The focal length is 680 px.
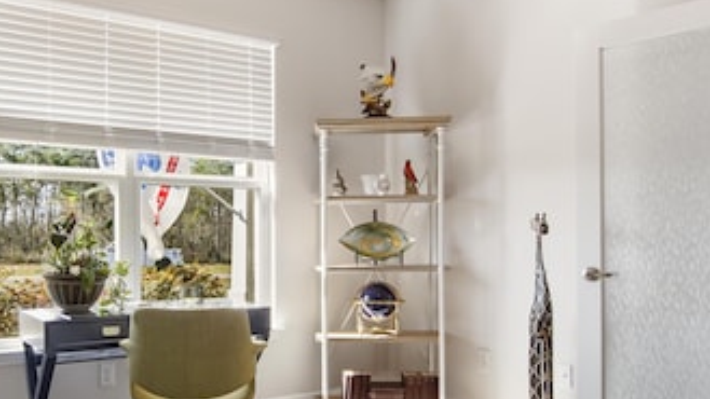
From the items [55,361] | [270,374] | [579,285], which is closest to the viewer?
[55,361]

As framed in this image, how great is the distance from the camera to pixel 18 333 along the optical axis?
3142 mm

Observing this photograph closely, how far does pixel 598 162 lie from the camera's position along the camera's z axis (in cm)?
337

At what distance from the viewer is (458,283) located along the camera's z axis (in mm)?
4183

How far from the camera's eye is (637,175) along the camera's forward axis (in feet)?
10.8

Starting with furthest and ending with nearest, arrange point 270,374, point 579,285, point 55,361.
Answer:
1. point 270,374
2. point 579,285
3. point 55,361

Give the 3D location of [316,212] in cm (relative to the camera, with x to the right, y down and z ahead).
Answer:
(-26, 8, 428)

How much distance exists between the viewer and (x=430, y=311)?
4.35 metres

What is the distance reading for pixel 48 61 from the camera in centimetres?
321

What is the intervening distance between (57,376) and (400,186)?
2.42 metres

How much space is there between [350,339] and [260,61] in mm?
1733

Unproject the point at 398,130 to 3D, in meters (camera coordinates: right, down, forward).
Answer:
(0.23, -0.40, 4.10)

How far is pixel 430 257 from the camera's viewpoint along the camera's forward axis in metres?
4.32

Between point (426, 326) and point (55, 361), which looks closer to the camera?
point (55, 361)

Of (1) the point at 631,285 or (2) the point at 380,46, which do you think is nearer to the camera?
(1) the point at 631,285

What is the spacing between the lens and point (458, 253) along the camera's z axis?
13.8 feet

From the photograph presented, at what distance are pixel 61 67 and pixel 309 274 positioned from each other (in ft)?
6.27

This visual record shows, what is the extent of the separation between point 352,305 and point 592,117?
1780mm

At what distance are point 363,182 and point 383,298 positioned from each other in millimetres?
734

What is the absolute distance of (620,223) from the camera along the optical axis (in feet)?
10.9

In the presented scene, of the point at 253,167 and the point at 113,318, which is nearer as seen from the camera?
the point at 113,318

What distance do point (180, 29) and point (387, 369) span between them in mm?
2538

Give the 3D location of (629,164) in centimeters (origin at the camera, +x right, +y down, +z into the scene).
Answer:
(119, -15, 331)
